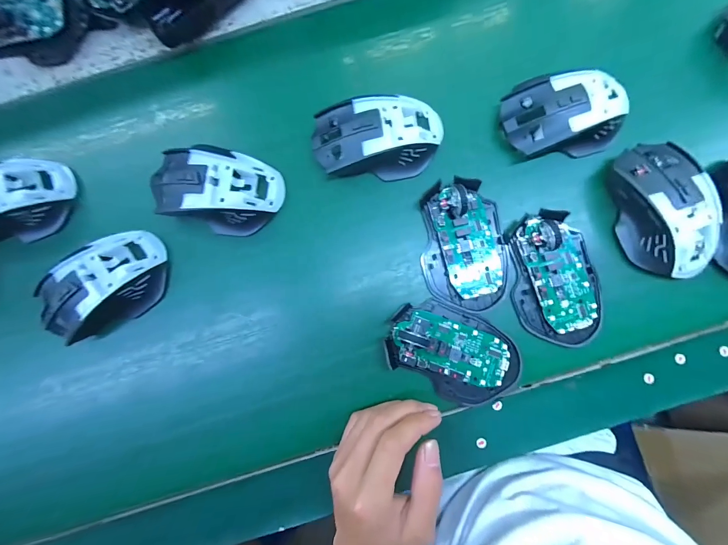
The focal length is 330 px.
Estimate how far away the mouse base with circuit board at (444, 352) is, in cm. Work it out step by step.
Edges: (393, 315), (512, 385)
True size ≈ 11.6 cm
Size in pixels = sqrt((512 - 393)^2 + (385 - 315)^2) = 138 px
Depth = focal length * true size / size in pixels = 330 * 11.6 / 138 = 27.7 cm
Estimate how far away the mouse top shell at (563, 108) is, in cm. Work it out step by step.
Edges: (498, 124), (629, 103)
True size ≈ 11.6 cm
Size in pixels = sqrt((629 - 498)^2 + (124 - 103)^2) = 133 px
Depth = focal length * true size / size in pixels = 330 * 11.6 / 133 = 28.8 cm
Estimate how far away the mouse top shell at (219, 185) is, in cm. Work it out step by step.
Edges: (157, 169), (279, 210)
True size ≈ 11.3 cm
Size in pixels = sqrt((279 - 157)^2 + (210 - 169)^2) = 129 px
Depth = focal length * true size / size in pixels = 330 * 11.3 / 129 = 28.9 cm
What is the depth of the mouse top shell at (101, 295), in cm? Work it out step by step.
Edges: (41, 314), (168, 254)
True size ≈ 12.0 cm
Size in pixels = sqrt((168 - 41)^2 + (314 - 254)^2) = 140 px
Depth = focal length * true size / size in pixels = 330 * 12.0 / 140 = 28.3 cm
